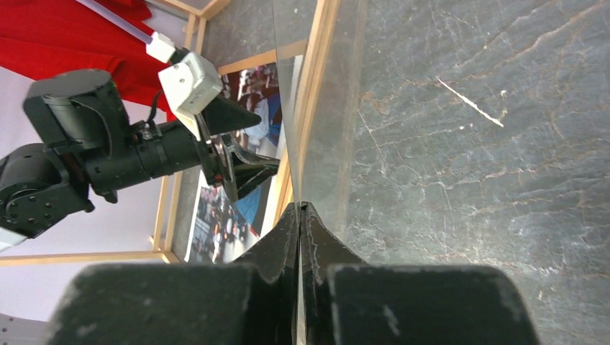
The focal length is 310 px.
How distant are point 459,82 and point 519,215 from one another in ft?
0.35

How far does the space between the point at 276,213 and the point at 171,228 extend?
484 millimetres

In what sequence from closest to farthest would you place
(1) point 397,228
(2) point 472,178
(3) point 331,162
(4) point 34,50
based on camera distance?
1. (2) point 472,178
2. (1) point 397,228
3. (3) point 331,162
4. (4) point 34,50

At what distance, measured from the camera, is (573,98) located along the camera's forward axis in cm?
18.2

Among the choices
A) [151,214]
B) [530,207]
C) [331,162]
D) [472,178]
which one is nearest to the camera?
[530,207]

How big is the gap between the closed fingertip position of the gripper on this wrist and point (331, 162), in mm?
194

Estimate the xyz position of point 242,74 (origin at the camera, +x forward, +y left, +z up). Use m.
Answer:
(0.547, 0.107, 0.175)

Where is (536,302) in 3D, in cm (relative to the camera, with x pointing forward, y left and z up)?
(18.3, -13.9, -7.7)

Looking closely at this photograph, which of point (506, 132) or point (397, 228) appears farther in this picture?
point (397, 228)

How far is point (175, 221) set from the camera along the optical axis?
0.76 meters

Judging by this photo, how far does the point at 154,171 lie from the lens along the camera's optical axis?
1.064 feet

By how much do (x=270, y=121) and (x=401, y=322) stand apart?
1.416 ft

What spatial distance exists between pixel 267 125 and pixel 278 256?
15.22 inches

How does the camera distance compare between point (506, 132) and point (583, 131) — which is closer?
point (583, 131)

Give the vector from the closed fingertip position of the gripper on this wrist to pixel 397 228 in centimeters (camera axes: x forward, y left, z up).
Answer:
(11.6, -8.2, -3.0)

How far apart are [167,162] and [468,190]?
11.13 inches

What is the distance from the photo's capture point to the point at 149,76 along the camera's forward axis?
0.56 meters

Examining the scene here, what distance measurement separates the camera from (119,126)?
0.29 m

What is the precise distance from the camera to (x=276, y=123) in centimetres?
43.5

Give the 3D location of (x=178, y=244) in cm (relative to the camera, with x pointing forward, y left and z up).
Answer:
(72.7, 29.4, -16.7)

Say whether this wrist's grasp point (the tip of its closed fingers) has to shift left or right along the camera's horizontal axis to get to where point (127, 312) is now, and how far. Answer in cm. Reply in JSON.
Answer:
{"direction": "left", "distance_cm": 1.6}

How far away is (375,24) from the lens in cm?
31.3

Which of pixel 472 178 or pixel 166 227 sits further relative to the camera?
pixel 166 227

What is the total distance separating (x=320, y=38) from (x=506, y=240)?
277 mm

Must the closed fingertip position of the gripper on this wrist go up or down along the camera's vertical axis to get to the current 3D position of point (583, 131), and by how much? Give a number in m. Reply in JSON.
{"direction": "up", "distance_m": 0.041}

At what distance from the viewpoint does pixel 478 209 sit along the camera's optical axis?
0.21 metres

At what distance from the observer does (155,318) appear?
30 mm
